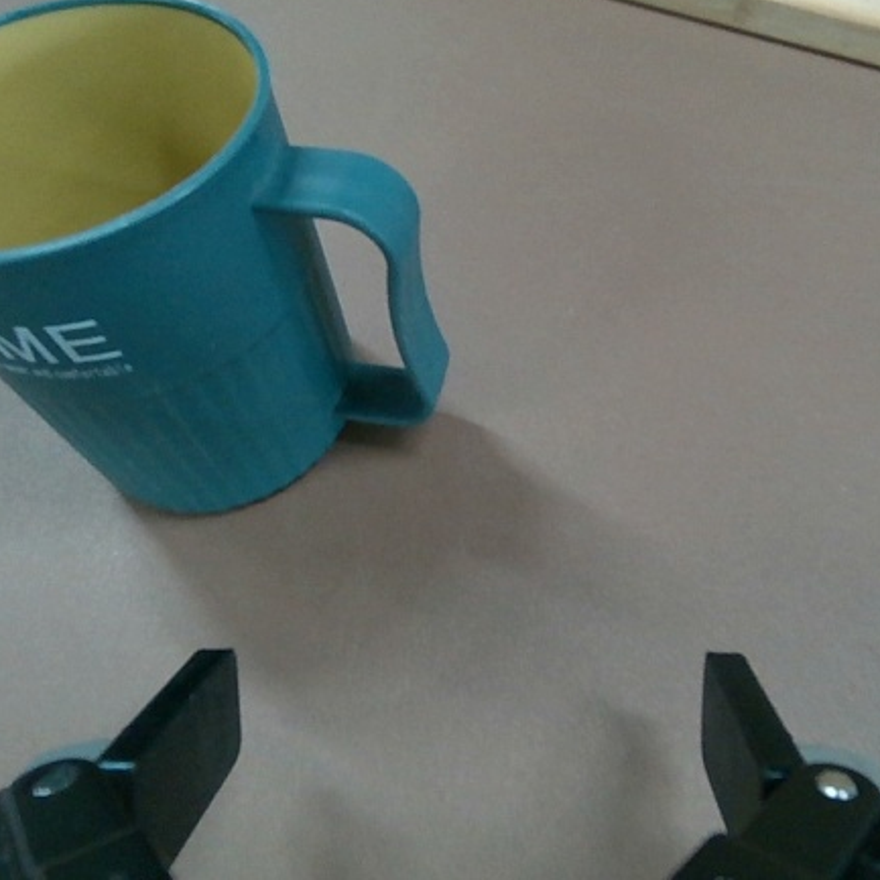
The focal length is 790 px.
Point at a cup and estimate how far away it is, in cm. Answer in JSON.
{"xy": [92, 194], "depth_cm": 20.0}
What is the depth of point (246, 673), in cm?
18.2
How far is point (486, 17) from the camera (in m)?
0.34
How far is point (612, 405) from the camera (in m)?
0.22
